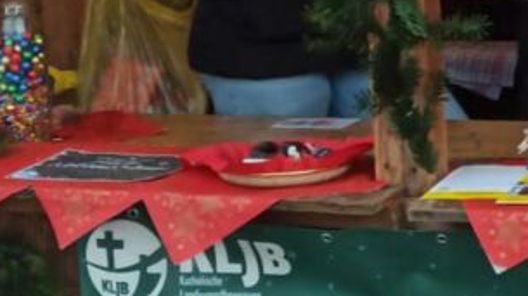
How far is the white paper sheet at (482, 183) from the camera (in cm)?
351.2
